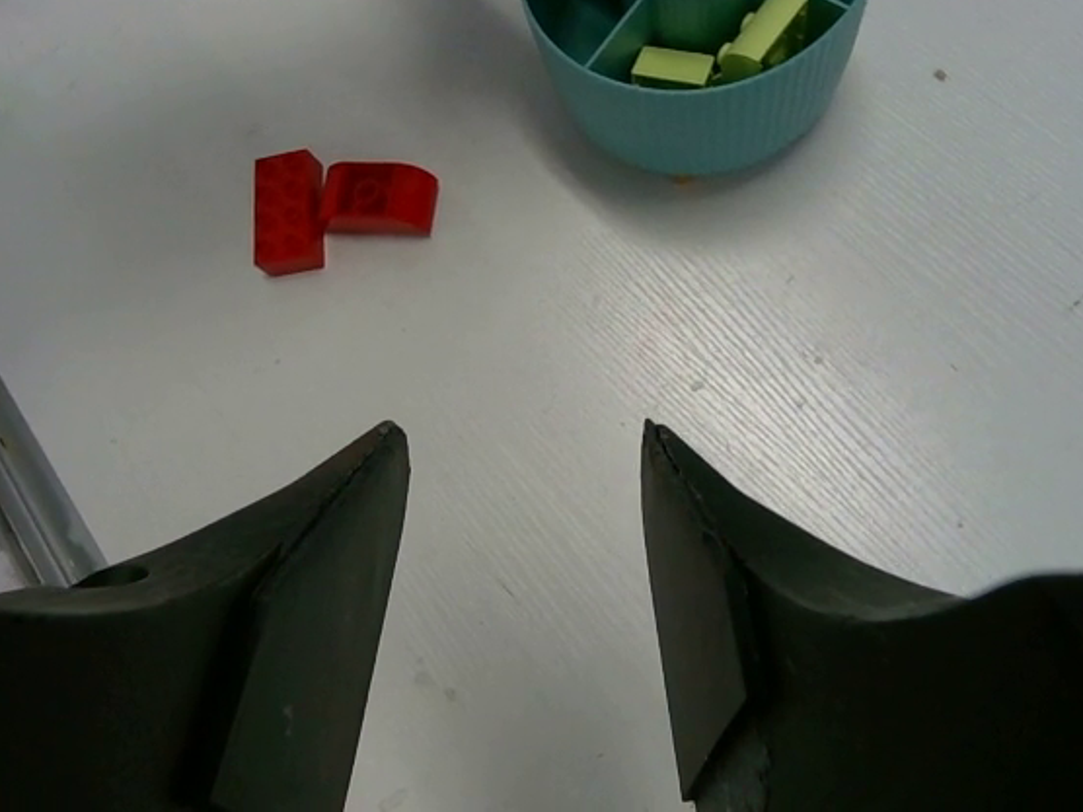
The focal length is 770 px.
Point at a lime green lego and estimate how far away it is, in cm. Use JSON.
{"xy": [661, 67], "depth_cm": 32.3}
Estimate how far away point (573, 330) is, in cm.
37.8
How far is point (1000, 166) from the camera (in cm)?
35.7
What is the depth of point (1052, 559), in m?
0.31
